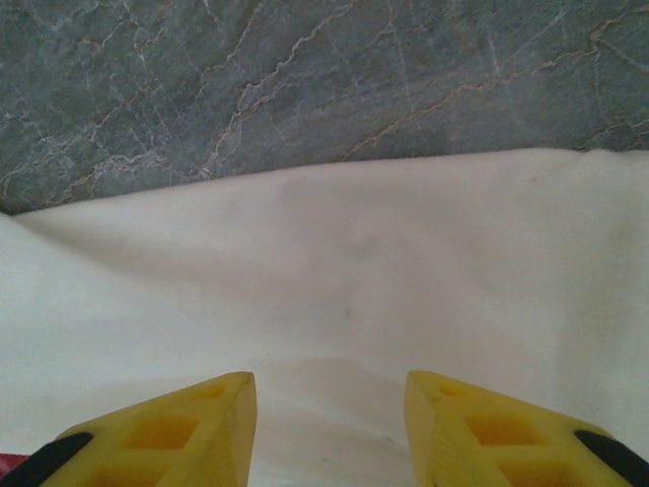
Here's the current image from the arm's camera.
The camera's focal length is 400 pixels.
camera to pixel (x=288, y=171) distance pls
about 12.5 centimeters
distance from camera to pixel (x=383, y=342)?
about 12.9 centimeters
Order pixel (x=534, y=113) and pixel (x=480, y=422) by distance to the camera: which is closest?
pixel (x=480, y=422)
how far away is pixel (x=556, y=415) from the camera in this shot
about 6.8 centimeters
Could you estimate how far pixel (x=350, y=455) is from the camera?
about 13.9 centimeters
